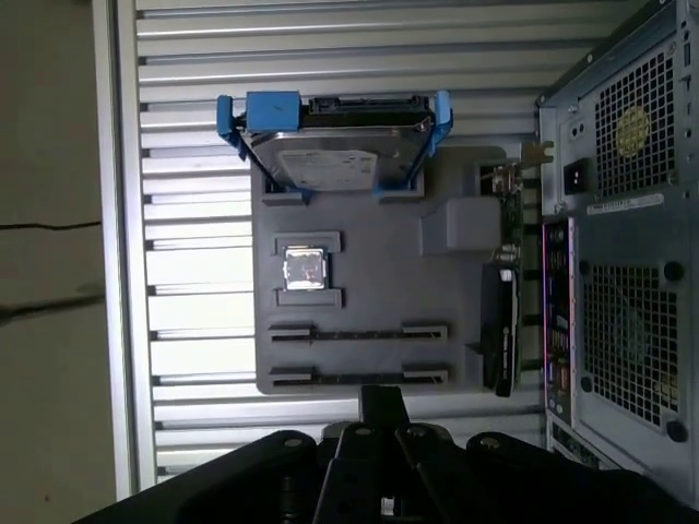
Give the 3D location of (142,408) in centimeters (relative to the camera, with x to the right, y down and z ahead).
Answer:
(-18.1, 12.4, 37.4)

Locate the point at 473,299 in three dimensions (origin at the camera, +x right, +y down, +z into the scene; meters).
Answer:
(0.104, 0.028, 0.365)

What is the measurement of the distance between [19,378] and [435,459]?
4.706ft

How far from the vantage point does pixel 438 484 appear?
0.085m

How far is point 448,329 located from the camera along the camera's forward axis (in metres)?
0.365

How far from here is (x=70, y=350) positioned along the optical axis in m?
1.157

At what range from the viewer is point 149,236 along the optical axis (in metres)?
0.372

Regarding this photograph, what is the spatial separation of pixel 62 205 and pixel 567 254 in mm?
1258

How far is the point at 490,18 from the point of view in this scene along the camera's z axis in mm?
369

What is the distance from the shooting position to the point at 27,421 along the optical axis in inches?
46.05

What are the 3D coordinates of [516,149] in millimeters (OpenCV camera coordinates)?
(143, -101, 371)

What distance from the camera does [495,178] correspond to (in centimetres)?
31.0

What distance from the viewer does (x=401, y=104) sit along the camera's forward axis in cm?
21.6

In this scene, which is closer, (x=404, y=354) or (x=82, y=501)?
(x=404, y=354)

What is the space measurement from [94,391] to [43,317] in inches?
9.62

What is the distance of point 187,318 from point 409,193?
0.215 m

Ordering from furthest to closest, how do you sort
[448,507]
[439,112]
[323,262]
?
[323,262] > [439,112] > [448,507]

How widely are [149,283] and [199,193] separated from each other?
8.9 centimetres

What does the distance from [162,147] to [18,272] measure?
108.2 centimetres

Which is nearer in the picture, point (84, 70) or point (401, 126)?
point (401, 126)

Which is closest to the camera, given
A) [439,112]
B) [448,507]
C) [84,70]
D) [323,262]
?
[448,507]

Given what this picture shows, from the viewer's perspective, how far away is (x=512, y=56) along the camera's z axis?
370 mm

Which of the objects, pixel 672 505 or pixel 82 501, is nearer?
pixel 672 505
